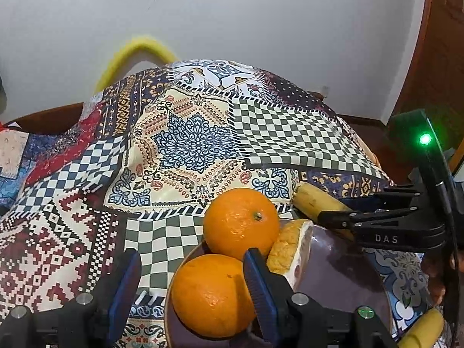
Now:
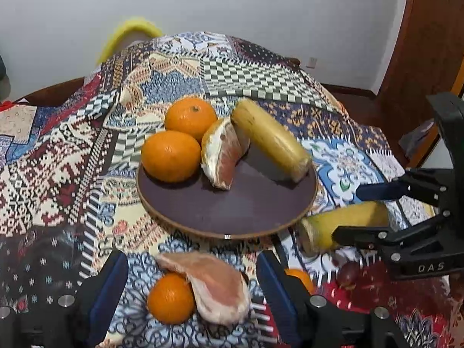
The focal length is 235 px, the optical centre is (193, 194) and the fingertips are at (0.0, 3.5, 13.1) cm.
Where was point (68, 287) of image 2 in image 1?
out of view
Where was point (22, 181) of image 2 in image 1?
out of view
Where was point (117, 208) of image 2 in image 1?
out of view
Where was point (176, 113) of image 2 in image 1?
[223, 218]
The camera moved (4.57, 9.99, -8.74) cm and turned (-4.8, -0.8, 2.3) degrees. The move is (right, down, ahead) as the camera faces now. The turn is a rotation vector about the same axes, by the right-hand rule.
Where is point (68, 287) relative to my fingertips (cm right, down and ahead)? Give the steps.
Same point in image 1: out of view, so can't triangulate
Estimated depth ≈ 16.0 cm
Right of the camera ≈ -10.2 cm
Down from the camera ≈ 7.6 cm
From the fingertips = (right, down, depth) - fingertips = (-10.2, 7.6, 16.0) - (0.0, 3.5, 13.1) = (-10.2, 4.1, 2.9) cm
Is that point where the fingertips would close? no
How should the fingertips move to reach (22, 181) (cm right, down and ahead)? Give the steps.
Same point in image 1: out of view, so can't triangulate
Estimated depth ≈ 24.1 cm
Right of the camera ≈ -21.8 cm
Down from the camera ≈ -1.6 cm
From the fingertips = (right, down, depth) - fingertips = (-21.8, -1.6, 24.1) - (0.0, 3.5, 13.1) = (-21.8, -5.1, 11.0) cm
Is that point where the fingertips would close? no
